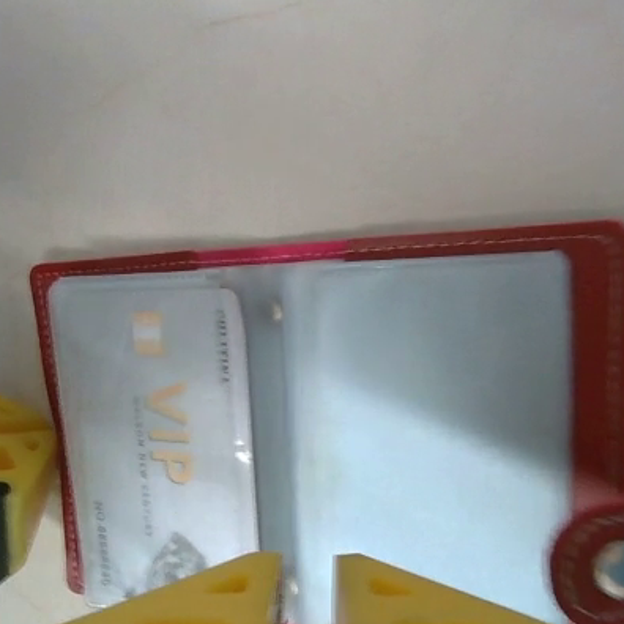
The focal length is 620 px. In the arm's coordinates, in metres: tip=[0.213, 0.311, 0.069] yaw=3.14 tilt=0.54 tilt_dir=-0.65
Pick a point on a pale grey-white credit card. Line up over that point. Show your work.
Pale grey-white credit card: at (152, 356)
Where the gripper would land: (413, 471)
Offset right in the picture: about -0.071 m
Offset up in the picture: about 0.024 m
Picture right, in the arm's axes = (cos(yaw), sin(yaw)) = (cos(3.14), sin(3.14)) = (-1.000, 0.002)
Picture up, in the arm's axes = (-sin(yaw), cos(yaw)) = (-0.002, -1.000)
Move = offset right * picture right + offset up * picture up = -0.071 * (-1.000, 0.002) + 0.024 * (-0.002, -1.000) = (0.071, -0.024) m
Goal = tip + move = (0.213, 0.311) + (0.071, -0.024) = (0.284, 0.287) m
Distance to move = sqrt(0.071^2 + (-0.024)^2) = 0.075 m
Lined up before moving (within 0.02 m)? 0.075 >= 0.02, so no
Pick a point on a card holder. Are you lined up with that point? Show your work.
Card holder: at (442, 391)
Where the gripper would land: (413, 471)
Offset right in the picture: about 0.006 m
Offset up in the picture: about 0.020 m
Picture right, in the arm's axes = (cos(yaw), sin(yaw)) = (cos(3.14), sin(3.14)) = (-1.000, 0.002)
Picture up, in the arm's axes = (-sin(yaw), cos(yaw)) = (-0.002, -1.000)
Move = offset right * picture right + offset up * picture up = 0.006 * (-1.000, 0.002) + 0.020 * (-0.002, -1.000) = (-0.006, -0.020) m
Goal = tip + move = (0.213, 0.311) + (-0.006, -0.020) = (0.207, 0.291) m
Distance to move = sqrt((-0.006)^2 + (-0.020)^2) = 0.021 m
Lined up (within 0.02 m)? 0.021 >= 0.02, so no
